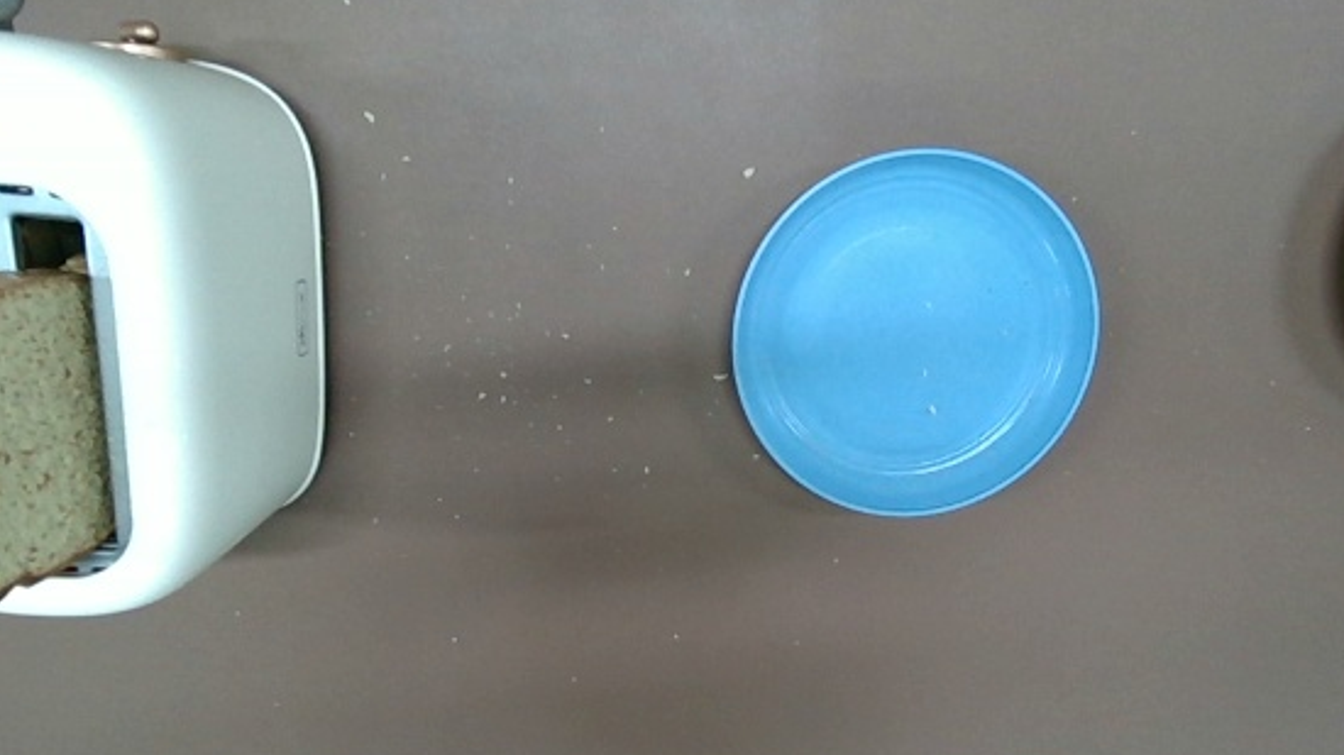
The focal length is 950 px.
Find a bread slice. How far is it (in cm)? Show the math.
Pixel: (13, 448)
Edge pixels: (15, 274), (15, 585)
Apparent size = 585 - 274 = 311 px
True size ≈ 11.0 cm
Distance = focal length * true size / apparent size = 950 * 11.0 / 311 = 33.6 cm
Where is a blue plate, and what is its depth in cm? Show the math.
Pixel: (915, 318)
Edge pixels: (734, 332), (1098, 332)
Apparent size = 1098 - 734 = 364 px
True size ≈ 19.8 cm
Distance = focal length * true size / apparent size = 950 * 19.8 / 364 = 51.7 cm
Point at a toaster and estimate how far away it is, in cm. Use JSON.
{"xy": [133, 155], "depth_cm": 33.4}
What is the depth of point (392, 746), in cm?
58.6
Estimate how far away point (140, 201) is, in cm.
33.8
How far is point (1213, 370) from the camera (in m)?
0.543
